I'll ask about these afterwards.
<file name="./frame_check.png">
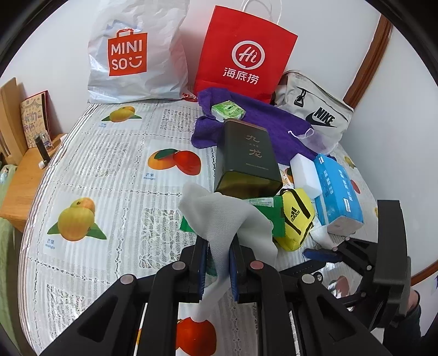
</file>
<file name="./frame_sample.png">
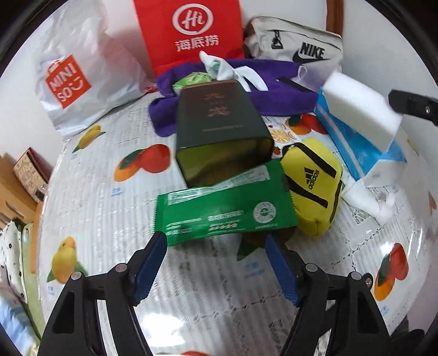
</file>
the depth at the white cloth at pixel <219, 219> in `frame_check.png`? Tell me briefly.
I'd estimate 99 mm.
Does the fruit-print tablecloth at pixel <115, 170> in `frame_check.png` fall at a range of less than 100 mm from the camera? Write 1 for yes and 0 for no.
0
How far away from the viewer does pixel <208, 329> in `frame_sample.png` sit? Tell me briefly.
The camera is 100 mm from pixel <208, 329> in `frame_sample.png`.
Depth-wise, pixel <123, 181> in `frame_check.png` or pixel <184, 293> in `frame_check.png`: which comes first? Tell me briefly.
Going with pixel <184, 293> in `frame_check.png`.
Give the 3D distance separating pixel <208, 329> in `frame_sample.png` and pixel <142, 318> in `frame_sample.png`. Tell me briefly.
~58 mm
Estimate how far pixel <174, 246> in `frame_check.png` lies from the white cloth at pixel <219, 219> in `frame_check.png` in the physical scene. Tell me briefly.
104 mm or so.
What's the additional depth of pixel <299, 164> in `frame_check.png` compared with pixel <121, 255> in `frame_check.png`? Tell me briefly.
Depth difference is 134 mm.
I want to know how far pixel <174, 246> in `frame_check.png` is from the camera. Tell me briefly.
It's about 178 mm away.
